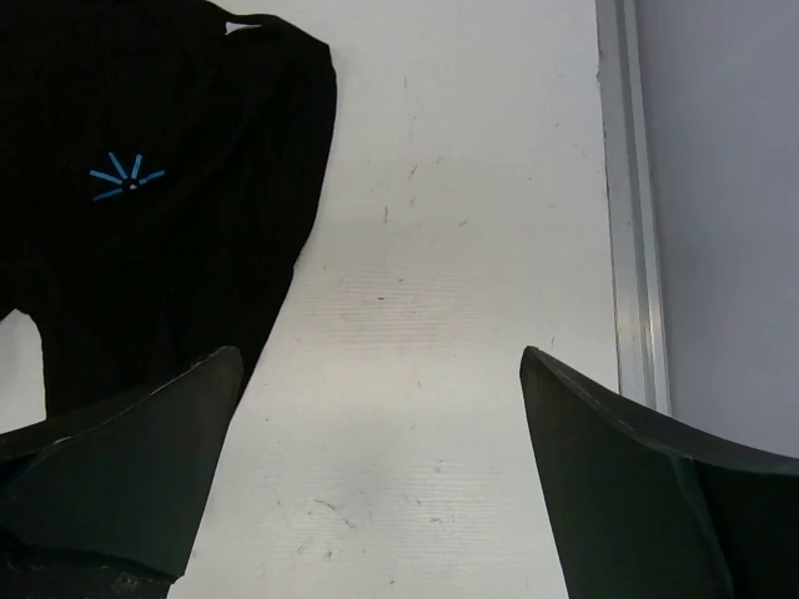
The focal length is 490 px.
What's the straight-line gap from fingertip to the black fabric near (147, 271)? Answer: around 0.285 meters
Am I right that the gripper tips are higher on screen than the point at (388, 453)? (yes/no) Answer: yes
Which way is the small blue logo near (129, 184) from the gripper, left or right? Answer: left
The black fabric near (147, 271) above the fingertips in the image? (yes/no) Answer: yes
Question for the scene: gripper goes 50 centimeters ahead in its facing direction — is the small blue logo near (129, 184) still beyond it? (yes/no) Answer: no
